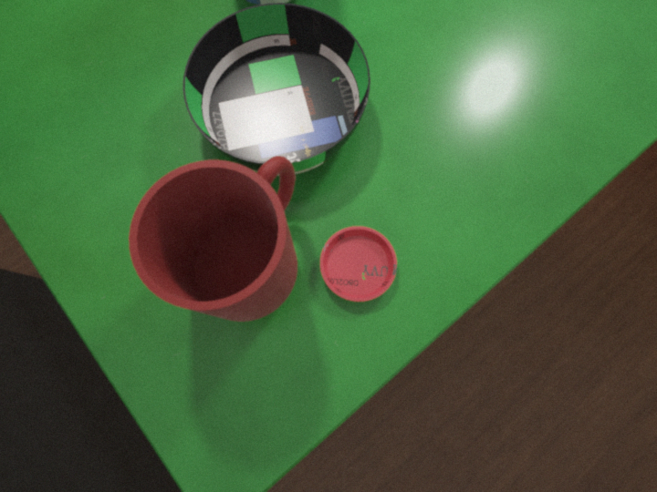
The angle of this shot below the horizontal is 75°.
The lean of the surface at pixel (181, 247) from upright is 0°.
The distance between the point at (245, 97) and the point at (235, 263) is 13.5cm.
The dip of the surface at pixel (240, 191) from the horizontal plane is 90°.
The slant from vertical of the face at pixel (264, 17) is 9°.
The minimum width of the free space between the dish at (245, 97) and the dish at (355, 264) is 5.1cm.
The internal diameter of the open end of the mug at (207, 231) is 7.1cm.
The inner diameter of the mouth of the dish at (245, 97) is 13.0cm.
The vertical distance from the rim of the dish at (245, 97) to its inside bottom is 3.3cm.
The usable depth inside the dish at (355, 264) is 0.7cm.
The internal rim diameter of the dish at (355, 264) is 5.0cm.
